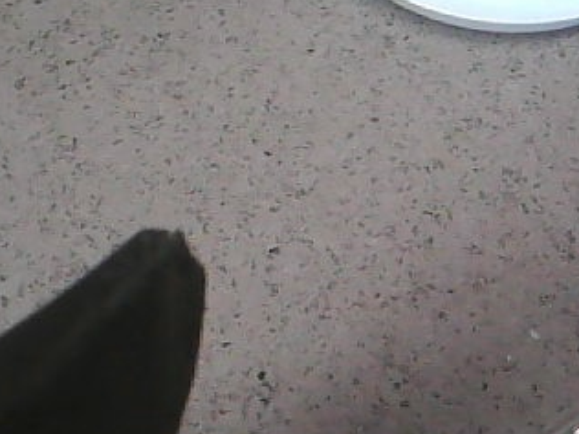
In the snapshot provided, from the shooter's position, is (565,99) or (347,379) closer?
(347,379)

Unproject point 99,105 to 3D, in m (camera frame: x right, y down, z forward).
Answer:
(-0.071, -0.042, 0.347)

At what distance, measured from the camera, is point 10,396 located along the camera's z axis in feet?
0.27

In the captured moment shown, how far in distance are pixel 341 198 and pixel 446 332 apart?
59 mm

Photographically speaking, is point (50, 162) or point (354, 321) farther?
point (50, 162)

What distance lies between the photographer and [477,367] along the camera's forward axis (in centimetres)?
29.3

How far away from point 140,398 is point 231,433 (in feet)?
0.64

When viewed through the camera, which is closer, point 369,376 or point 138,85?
point 369,376

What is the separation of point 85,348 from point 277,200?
233 mm

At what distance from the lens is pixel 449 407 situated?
29.0 centimetres

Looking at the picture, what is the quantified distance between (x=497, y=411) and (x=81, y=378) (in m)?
0.22

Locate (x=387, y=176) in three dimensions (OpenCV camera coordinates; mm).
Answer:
(35, -14, 321)

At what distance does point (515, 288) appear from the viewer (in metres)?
0.30

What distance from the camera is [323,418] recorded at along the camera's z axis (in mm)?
294

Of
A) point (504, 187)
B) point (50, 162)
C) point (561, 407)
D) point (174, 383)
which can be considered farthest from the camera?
point (50, 162)

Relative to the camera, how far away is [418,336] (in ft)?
0.98

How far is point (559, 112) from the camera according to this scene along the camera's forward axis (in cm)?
32.2

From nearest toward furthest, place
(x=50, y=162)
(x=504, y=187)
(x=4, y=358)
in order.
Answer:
1. (x=4, y=358)
2. (x=504, y=187)
3. (x=50, y=162)

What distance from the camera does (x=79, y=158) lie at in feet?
1.11

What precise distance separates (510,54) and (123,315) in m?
0.27

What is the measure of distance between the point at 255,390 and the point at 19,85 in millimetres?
150

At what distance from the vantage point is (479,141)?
322 millimetres

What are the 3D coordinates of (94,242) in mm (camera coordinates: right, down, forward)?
(-67, 8, 326)
